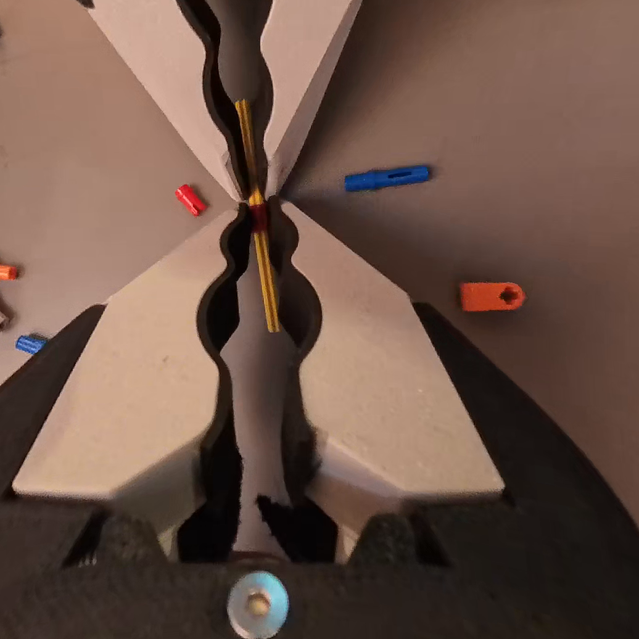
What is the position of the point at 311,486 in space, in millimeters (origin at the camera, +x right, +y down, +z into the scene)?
(-2, 24, 76)

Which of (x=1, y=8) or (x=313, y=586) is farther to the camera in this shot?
(x=1, y=8)

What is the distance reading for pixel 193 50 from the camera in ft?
0.339

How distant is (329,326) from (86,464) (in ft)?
0.147

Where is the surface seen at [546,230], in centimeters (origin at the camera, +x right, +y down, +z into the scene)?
(6.4, -2.7, 15.0)

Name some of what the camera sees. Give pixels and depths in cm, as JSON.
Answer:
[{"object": "yellow axle", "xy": [265, 277], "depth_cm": 14.5}]

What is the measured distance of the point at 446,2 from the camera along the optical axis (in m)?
0.146

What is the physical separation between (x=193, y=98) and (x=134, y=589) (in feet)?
0.332

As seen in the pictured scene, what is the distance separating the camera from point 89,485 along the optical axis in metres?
0.064

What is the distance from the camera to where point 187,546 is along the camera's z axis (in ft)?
0.504

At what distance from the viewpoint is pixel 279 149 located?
0.414 feet

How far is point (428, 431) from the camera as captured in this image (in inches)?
2.98

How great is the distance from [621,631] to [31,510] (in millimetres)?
66

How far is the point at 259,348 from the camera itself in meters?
0.152

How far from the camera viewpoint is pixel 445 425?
0.251ft
